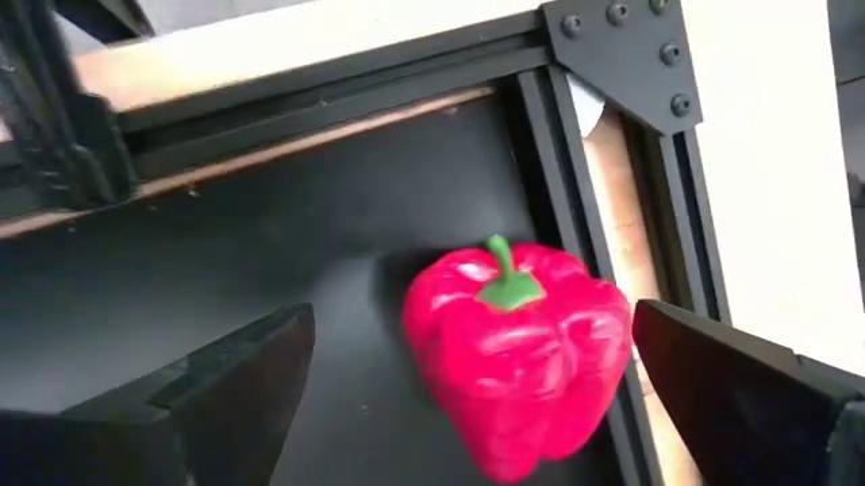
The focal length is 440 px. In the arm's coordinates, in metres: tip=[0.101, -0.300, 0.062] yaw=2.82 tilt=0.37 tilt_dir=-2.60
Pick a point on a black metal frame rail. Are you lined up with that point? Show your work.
Black metal frame rail: pixel (575, 176)
Spot straight below the gripper: (446, 292)
Offset right in the image ≈ 0.061 m
Offset up in the image ≈ 0.040 m
Image right, in the arm's axes = (cos(yaw), sin(yaw)) = (cos(2.82), sin(2.82)) = (-0.949, 0.316)
Image up, in the arm's axes = (-sin(yaw), cos(yaw)) = (-0.316, -0.949)
Move = offset right * image right + offset up * image up = 0.061 * (-0.949, 0.316) + 0.040 * (-0.316, -0.949) = (-0.071, -0.019) m
New position = tip + move = (0.101, -0.300) + (-0.071, -0.019) = (0.030, -0.319) m
Distance to move = sqrt((-0.071)^2 + (-0.019)^2) = 0.073 m
Lined up (within 0.02 m)? 0.073 >= 0.02, so no
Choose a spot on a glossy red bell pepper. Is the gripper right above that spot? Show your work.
Glossy red bell pepper: pixel (515, 354)
Spot straight below the gripper: (446, 292)
Offset right in the image ≈ 0.015 m
Offset up in the image ≈ -0.015 m
Image right, in the arm's axes = (cos(yaw), sin(yaw)) = (cos(2.82), sin(2.82)) = (-0.949, 0.316)
Image up, in the arm's axes = (-sin(yaw), cos(yaw)) = (-0.316, -0.949)
Move = offset right * image right + offset up * image up = 0.015 * (-0.949, 0.316) + (-0.015) * (-0.316, -0.949) = (-0.009, 0.019) m
New position = tip + move = (0.101, -0.300) + (-0.009, 0.019) = (0.092, -0.281) m
Distance to move = sqrt((-0.009)^2 + 0.019^2) = 0.021 m
Lined up (within 0.02 m)? 0.021 >= 0.02, so no
